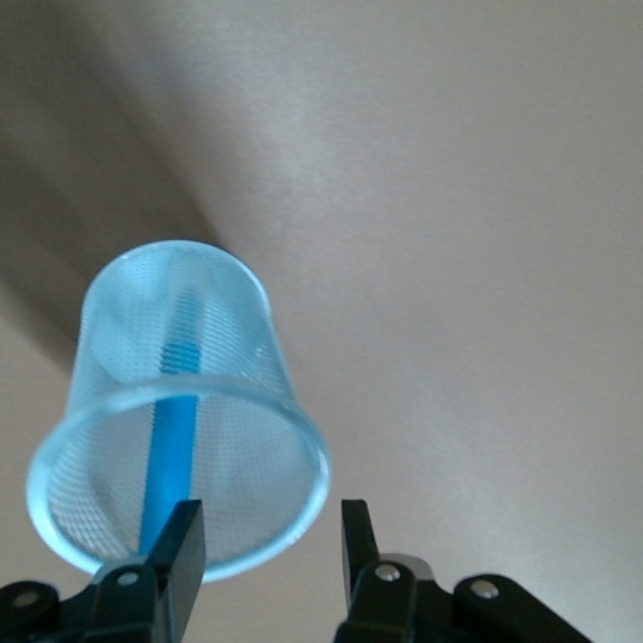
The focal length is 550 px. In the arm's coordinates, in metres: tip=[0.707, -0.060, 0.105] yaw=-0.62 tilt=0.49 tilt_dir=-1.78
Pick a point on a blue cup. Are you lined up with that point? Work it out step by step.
Blue cup: pixel (179, 414)
Spot straight below the gripper: (244, 401)
Error right in the picture ≈ -0.024 m
Error up in the picture ≈ 0.015 m, after correcting for the viewing angle (in raw pixels, the point is below the landing spot)
Picture right, in the arm's axes = (cos(yaw), sin(yaw)) = (cos(-0.62), sin(-0.62)) = (0.814, -0.581)
Picture up, in the arm's axes = (-sin(yaw), cos(yaw)) = (0.581, 0.814)
Move = error right × picture right + error up × picture up = -0.024 × (0.814, -0.581) + 0.015 × (0.581, 0.814) = (-0.011, 0.026) m
Goal = tip + move = (0.707, -0.060) + (-0.011, 0.026) = (0.696, -0.034) m
Length of the move = √((-0.011)² + 0.026²) = 0.028 m
Lined up (within 0.02 m)? 0.028 ≥ 0.02, so no
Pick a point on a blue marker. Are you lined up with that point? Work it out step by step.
Blue marker: pixel (166, 462)
Spot straight below the gripper: (244, 401)
Error right in the picture ≈ -0.030 m
Error up in the picture ≈ 0.006 m, after correcting for the viewing angle (in raw pixels, the point is below the landing spot)
Picture right, in the arm's axes = (cos(yaw), sin(yaw)) = (cos(-0.62), sin(-0.62)) = (0.814, -0.581)
Picture up, in the arm's axes = (-sin(yaw), cos(yaw)) = (0.581, 0.814)
Move = error right × picture right + error up × picture up = -0.030 × (0.814, -0.581) + 0.006 × (0.581, 0.814) = (-0.021, 0.022) m
Goal = tip + move = (0.707, -0.060) + (-0.021, 0.022) = (0.686, -0.038) m
Length of the move = √((-0.021)² + 0.022²) = 0.030 m
Lined up (within 0.02 m)? 0.030 ≥ 0.02, so no
